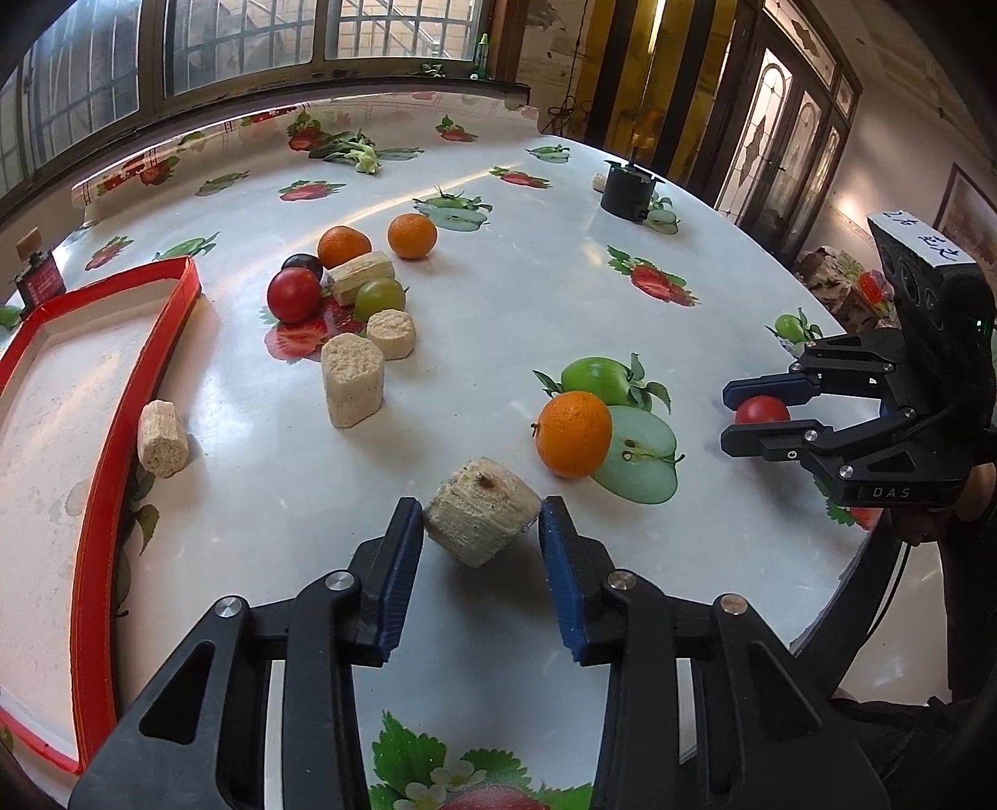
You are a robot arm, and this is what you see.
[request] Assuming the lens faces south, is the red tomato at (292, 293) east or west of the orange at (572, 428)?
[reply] East.
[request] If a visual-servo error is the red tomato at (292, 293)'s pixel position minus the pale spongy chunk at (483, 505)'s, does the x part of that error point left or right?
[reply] Left.
